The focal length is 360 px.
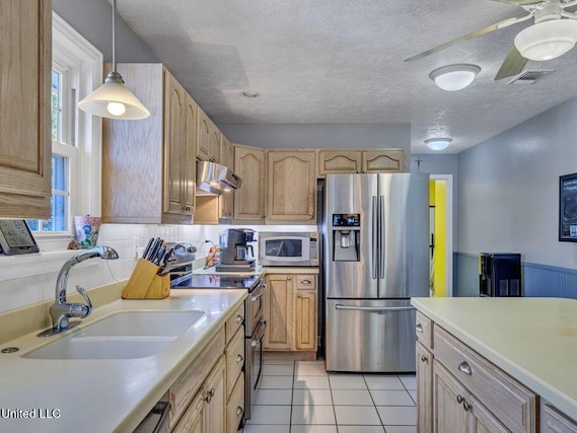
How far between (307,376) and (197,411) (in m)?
2.06

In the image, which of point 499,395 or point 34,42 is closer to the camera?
point 34,42

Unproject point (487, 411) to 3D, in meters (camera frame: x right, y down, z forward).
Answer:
(0.68, 0.66, 1.21)

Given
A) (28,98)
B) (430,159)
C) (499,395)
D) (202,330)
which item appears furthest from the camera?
(430,159)

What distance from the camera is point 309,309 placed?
11.7 ft

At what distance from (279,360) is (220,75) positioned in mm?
2682

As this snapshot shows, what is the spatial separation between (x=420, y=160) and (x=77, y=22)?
200 inches

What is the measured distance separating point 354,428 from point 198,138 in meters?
2.17

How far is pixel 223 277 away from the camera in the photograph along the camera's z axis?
2.83m

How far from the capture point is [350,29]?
7.07 ft

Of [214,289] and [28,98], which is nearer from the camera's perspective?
[28,98]

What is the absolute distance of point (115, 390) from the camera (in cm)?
85

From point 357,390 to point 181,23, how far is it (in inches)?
115

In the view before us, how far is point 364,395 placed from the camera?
280 centimetres

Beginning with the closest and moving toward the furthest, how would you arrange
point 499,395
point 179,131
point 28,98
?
point 28,98 → point 499,395 → point 179,131

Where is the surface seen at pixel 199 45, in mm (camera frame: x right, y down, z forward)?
(-586, -1129, 2373)

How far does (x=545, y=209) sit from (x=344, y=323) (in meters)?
2.39

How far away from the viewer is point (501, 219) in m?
4.44

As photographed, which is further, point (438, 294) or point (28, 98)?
point (438, 294)

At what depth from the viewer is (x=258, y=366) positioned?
279 centimetres

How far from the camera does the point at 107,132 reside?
73.3 inches

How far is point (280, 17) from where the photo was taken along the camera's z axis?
2.04 metres

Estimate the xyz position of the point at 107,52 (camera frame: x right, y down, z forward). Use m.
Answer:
(-0.97, -0.88, 1.94)
